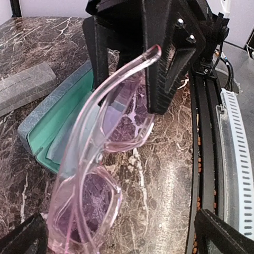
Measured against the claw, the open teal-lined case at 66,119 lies left.
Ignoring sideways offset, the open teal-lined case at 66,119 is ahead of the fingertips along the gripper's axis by 196 mm.
